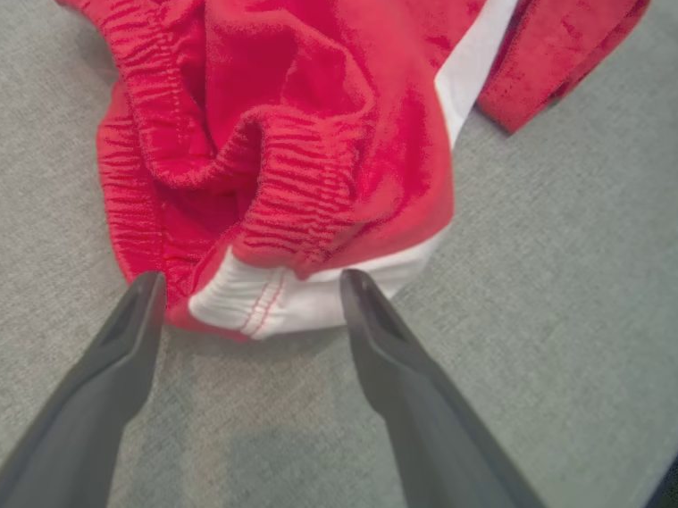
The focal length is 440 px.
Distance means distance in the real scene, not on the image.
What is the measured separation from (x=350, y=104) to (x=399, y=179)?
0.023 metres

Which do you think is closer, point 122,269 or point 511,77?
point 122,269

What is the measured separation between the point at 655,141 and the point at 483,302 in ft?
0.426

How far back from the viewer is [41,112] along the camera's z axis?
5.85 inches

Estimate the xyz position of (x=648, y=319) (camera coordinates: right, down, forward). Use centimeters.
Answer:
(11.2, 2.4, 17.8)

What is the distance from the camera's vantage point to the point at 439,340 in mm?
152

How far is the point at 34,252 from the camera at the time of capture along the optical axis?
126 millimetres

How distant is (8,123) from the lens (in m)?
0.143

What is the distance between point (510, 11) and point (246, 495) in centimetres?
18.8

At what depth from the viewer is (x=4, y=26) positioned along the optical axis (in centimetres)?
16.5

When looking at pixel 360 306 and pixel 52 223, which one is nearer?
pixel 360 306

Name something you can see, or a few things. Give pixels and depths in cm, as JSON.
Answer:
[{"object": "gathered elastic waistband", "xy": [297, 196], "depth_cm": 9.5}]

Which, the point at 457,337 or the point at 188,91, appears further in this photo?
the point at 457,337

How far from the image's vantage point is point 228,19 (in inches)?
4.77

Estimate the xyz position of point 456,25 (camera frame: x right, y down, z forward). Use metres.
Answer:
(0.042, -0.084, 0.168)

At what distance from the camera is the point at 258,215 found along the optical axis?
9.4 cm

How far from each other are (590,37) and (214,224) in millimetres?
159

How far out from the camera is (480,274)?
0.547ft
